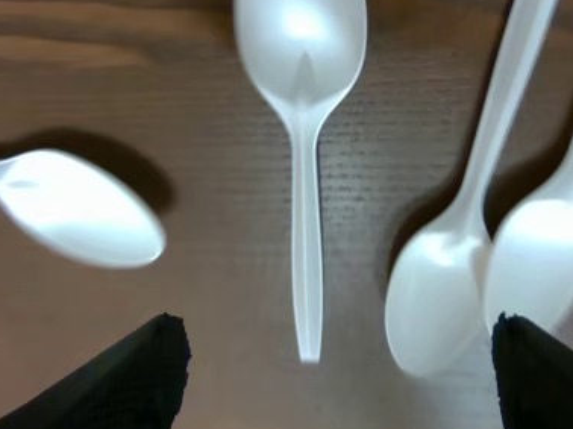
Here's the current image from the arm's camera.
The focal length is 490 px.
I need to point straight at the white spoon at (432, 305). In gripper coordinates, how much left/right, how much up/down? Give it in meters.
Move 0.035 meters right and 0.047 meters down.
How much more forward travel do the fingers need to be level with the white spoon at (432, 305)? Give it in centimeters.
6.2 centimeters more.
